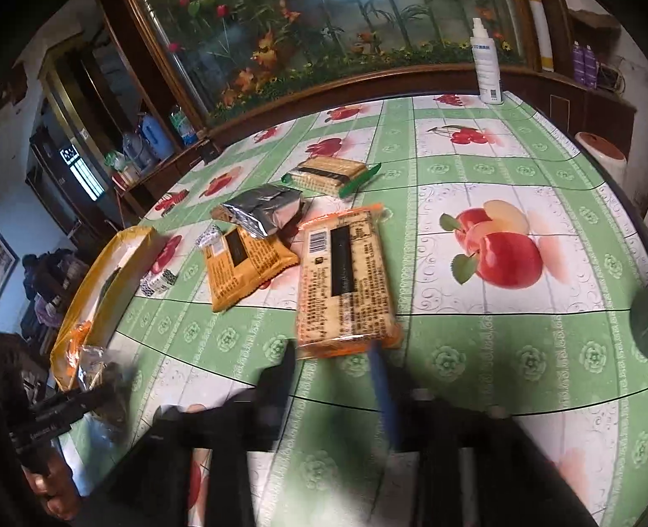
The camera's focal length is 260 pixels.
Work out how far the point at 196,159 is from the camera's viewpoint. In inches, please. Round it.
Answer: 53 in.
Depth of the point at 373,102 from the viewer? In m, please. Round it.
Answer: 0.46 m.
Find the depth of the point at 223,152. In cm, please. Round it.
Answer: 61 cm.
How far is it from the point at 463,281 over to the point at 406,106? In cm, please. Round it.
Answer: 39 cm.
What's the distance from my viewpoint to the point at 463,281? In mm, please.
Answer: 144 mm.
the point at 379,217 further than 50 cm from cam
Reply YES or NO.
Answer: NO.
